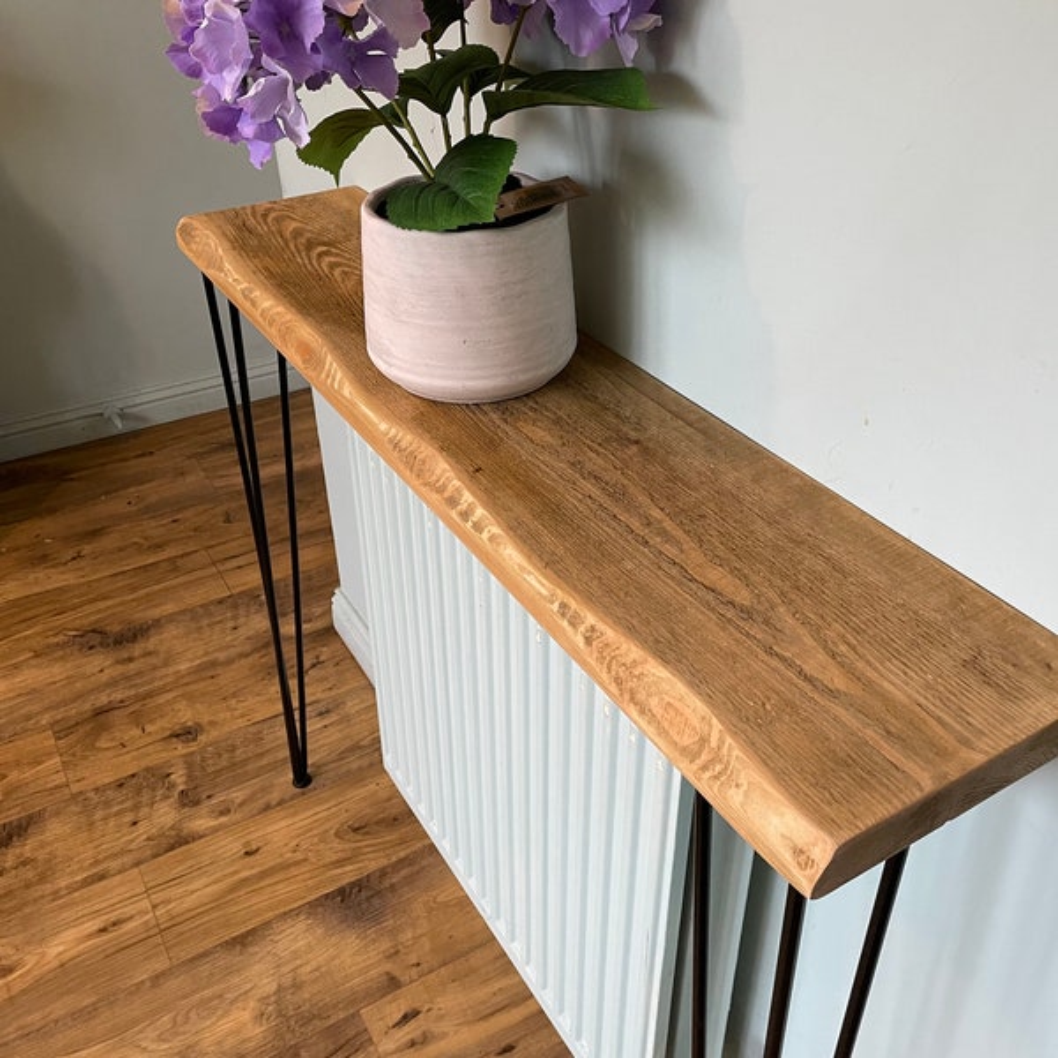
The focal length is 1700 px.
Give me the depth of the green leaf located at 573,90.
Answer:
123 centimeters
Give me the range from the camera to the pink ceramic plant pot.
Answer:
128 centimeters
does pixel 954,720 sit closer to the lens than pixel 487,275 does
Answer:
Yes
